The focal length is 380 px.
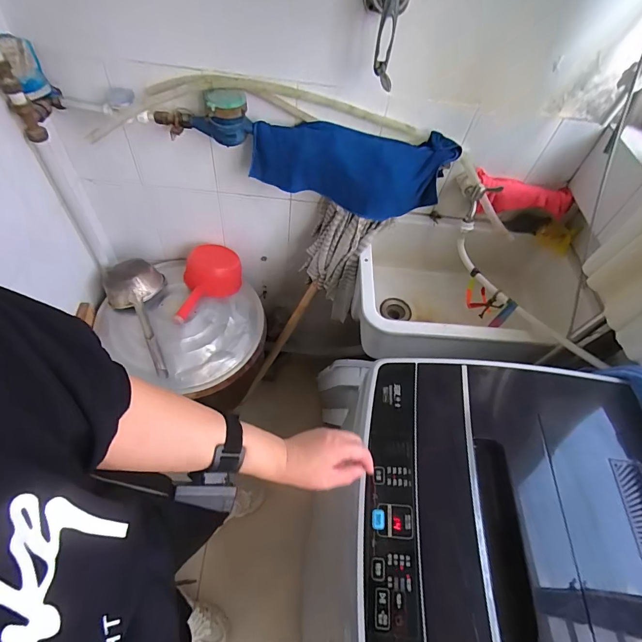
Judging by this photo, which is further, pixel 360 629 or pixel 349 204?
pixel 349 204

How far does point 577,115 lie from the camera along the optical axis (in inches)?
31.31

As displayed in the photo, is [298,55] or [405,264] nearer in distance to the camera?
[298,55]

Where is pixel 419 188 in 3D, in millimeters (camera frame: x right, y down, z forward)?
(227, -307, 872)

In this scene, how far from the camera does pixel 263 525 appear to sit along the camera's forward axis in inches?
55.76

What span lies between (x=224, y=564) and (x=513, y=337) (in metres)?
1.222

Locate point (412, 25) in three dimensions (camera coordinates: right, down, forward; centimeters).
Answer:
(16.0, -51.7, 65.9)

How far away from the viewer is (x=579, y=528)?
1.017 m

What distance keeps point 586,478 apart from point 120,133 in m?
1.471

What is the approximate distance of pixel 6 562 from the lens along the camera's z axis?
0.668 feet

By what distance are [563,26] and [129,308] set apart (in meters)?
1.116

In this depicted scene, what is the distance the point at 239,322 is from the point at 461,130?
0.733 meters

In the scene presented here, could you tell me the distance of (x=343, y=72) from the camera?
0.785 metres

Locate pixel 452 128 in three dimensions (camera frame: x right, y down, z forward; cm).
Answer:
(29.3, -43.0, 84.0)

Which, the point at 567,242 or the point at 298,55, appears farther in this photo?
the point at 567,242

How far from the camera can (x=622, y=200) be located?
0.756m

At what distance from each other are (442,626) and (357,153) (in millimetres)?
864

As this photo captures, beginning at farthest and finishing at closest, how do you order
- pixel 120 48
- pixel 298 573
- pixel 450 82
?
pixel 298 573 > pixel 450 82 > pixel 120 48

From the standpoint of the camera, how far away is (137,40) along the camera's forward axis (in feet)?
2.154

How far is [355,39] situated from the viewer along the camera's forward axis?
712 mm

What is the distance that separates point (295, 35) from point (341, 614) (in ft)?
5.036

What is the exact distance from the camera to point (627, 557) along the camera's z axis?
0.956m

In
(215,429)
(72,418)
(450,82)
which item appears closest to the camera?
(72,418)
